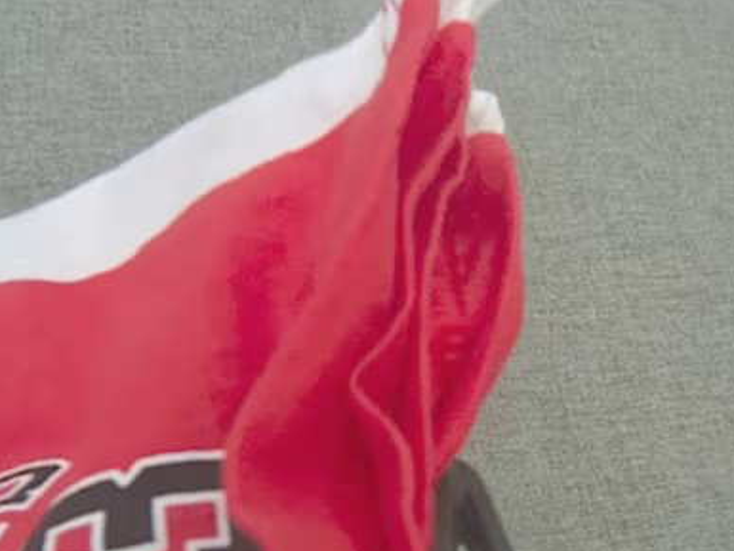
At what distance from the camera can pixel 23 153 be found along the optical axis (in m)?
0.223

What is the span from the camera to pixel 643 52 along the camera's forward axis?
27.9cm

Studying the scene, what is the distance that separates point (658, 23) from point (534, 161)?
80mm

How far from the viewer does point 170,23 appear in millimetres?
257

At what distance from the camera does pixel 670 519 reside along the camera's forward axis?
18.7 centimetres

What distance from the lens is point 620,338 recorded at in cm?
21.2

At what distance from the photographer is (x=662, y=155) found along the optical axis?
252 millimetres

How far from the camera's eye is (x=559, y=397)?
7.87 inches

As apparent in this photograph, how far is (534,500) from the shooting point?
18.5cm

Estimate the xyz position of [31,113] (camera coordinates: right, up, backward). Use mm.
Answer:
(-76, 36, -231)

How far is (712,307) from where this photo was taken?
0.728ft

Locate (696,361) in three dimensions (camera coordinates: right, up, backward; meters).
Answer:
(0.077, -0.019, -0.212)

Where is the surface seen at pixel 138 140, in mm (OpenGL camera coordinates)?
(-52, 30, -229)
